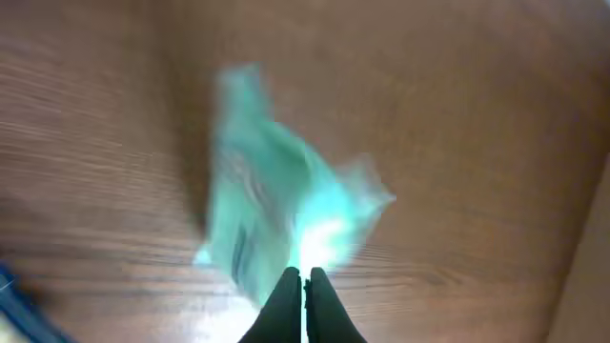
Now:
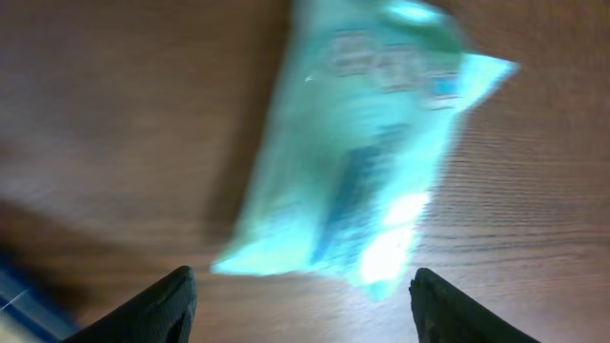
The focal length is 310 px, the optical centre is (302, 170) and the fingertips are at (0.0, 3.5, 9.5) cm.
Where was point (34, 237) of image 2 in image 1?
[29, 238]
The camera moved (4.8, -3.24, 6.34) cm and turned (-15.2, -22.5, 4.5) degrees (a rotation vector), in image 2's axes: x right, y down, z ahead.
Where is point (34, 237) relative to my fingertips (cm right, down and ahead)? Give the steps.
Match in image 1: (29, 238)
Lens distortion: small
Corrected for the turn = (29, 238) rotated by (15.2, 22.5, -4.5) degrees = (202, 161)
Parallax in x = 202 - 34 = 168 px
Pixels from centre = 202 - 302 = -100 px
Depth = (focal length * move right - pixels from centre * move ahead) / parallax = (310 * 4.8 - (-100) * 6.34) / 168 = (1488 - (-634)) / 168 = 2122 / 168 = 12.6 cm
Right of the camera = (x - centre x) * depth / focal length = (34 - 302) * 12.6 / 310 = -10.9 cm
Down from the camera = (y - centre y) * depth / focal length = (237 - 170) * 12.6 / 310 = 2.7 cm
From the fingertips = (right, down, depth) - fingertips = (-10.9, 2.7, 12.6) - (0.0, 3.5, 9.5) = (-10.9, -0.8, 3.1) cm
Between the fingers? no
